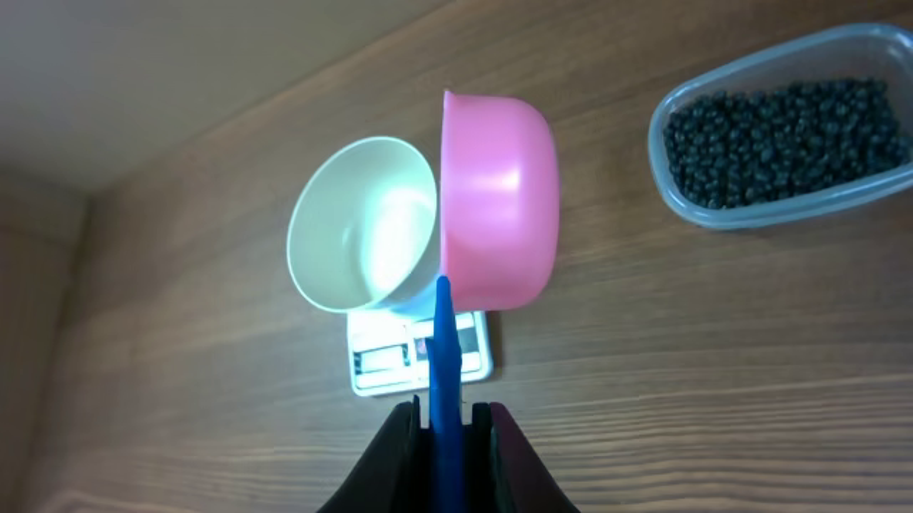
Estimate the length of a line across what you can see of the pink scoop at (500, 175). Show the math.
Physical span ~ 7.1 cm
Edges: (500, 97), (500, 309)
Span in the image = 309 - 97 = 212 px
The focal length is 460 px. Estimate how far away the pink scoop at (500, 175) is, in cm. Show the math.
Depth = focal length * physical span / span in the image = 460 * 7.1 / 212 = 15.4 cm
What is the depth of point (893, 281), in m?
0.308
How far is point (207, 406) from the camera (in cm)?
59.0
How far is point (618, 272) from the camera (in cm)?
39.6
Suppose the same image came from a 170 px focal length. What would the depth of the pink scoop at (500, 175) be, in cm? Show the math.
Depth = focal length * physical span / span in the image = 170 * 7.1 / 212 = 5.7 cm
